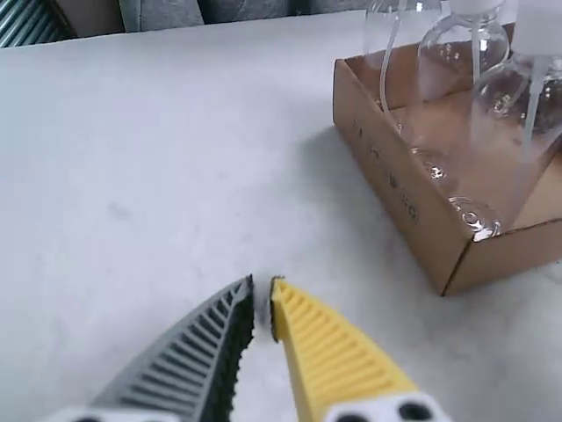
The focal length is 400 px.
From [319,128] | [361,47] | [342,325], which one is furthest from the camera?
[361,47]

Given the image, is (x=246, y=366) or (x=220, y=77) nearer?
(x=246, y=366)

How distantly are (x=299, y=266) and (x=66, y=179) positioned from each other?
0.18 meters

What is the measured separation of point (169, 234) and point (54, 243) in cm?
7.0

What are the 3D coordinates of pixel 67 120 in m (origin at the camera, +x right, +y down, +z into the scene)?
(-0.176, -0.073, 0.325)

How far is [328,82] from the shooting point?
335mm

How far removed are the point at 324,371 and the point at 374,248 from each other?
14.1cm

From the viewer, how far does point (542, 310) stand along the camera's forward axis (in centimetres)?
19.4

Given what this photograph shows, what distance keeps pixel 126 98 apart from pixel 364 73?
203mm

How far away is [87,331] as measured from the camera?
203 millimetres

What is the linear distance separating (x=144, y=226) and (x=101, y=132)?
112 mm

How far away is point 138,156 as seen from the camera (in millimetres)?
290

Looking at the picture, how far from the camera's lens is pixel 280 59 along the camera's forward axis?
36.4 cm

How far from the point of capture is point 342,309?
0.20m

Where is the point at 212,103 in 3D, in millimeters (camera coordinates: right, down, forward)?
(-58, -89, 328)

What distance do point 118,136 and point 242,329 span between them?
24.1cm

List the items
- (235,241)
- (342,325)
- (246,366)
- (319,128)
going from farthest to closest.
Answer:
(319,128), (235,241), (246,366), (342,325)

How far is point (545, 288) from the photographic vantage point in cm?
20.1

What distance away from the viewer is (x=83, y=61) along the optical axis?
1.274 ft

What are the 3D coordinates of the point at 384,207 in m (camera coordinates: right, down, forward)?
(0.062, -0.002, 0.242)

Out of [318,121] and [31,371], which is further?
[318,121]

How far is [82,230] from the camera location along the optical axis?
24.7 centimetres

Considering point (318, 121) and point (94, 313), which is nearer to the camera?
point (94, 313)
